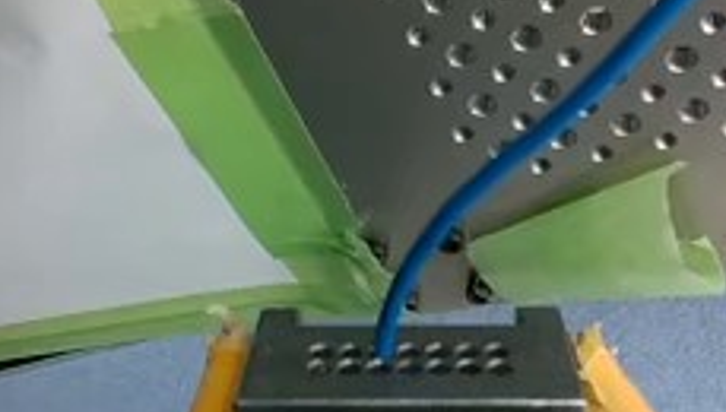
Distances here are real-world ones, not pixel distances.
est. distance point (39, 122) to point (52, 242) - 7cm
point (39, 122) camera distance - 34cm
point (331, 61) observed depth - 30cm
point (52, 242) depth - 39cm
